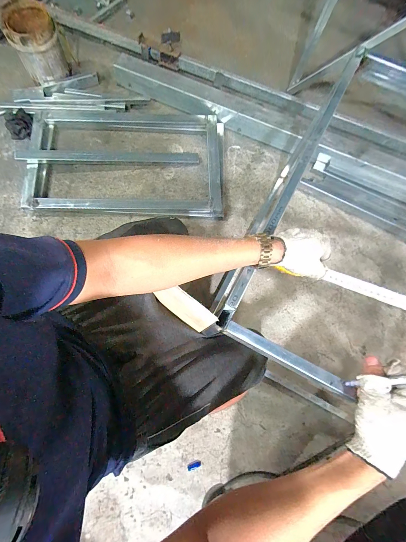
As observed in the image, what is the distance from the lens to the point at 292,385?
2.269ft

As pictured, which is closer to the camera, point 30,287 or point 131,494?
point 30,287

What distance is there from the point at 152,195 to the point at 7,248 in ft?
2.26

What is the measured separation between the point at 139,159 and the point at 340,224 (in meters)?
0.74

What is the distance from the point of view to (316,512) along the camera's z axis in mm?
280

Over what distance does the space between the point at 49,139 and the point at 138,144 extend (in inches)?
13.12

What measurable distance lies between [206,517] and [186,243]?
375 millimetres

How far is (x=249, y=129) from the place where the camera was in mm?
945

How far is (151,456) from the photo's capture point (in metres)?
0.60

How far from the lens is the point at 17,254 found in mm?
230

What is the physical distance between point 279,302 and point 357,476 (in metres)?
0.54

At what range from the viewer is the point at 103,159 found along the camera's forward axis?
2.865 feet

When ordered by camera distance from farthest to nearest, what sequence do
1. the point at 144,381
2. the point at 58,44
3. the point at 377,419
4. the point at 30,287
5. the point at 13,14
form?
the point at 13,14 → the point at 58,44 → the point at 144,381 → the point at 377,419 → the point at 30,287

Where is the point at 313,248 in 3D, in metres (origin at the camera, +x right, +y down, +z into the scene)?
(0.172, -0.028, 0.421)

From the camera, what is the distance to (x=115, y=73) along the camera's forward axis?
3.177ft

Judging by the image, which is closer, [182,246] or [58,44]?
[182,246]

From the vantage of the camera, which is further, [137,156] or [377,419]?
[137,156]

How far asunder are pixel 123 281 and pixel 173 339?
0.823 ft

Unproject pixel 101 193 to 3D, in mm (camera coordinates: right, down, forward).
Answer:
(-365, -262, 845)

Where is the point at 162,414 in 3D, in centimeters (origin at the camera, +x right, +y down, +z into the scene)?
(-7.9, 27.5, 42.1)

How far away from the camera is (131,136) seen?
920 millimetres

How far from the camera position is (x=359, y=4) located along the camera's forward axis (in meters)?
0.90

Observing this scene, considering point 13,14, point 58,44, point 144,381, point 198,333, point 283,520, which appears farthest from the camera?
point 13,14
